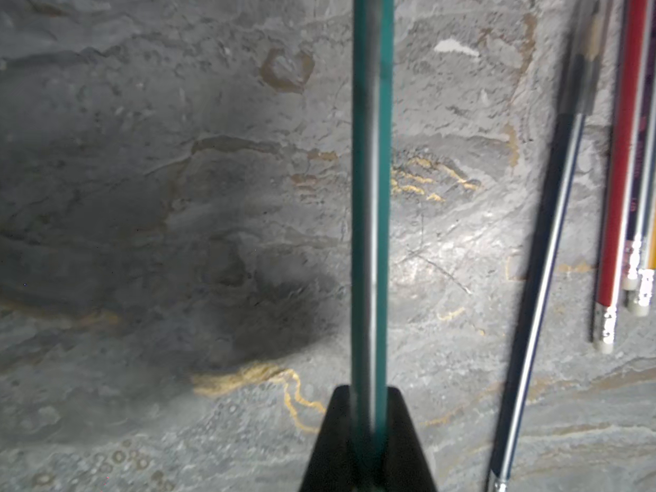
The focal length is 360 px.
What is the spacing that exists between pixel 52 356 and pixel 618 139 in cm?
19.1

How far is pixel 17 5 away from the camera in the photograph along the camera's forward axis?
0.293 ft

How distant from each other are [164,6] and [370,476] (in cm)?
11.6

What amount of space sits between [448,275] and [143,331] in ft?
0.320

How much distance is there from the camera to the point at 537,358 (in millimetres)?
136

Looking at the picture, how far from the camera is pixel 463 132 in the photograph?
107 mm

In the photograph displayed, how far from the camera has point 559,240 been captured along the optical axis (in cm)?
12.2

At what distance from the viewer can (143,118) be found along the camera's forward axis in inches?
3.89

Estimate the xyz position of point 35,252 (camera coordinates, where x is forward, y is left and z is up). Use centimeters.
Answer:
(10.7, 7.7, -0.1)

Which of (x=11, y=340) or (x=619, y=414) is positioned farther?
(x=619, y=414)

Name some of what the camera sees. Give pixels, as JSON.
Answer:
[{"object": "teal pencil", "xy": [370, 157]}]

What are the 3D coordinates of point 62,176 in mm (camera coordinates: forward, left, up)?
(102, 68, 18)

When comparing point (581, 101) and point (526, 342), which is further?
point (526, 342)

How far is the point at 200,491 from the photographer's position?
0.442 ft

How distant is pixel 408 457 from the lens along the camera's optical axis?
0.236ft

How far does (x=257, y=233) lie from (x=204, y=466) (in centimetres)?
7.7

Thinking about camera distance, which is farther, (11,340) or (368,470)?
(11,340)

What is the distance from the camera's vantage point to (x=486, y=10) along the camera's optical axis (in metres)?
0.097
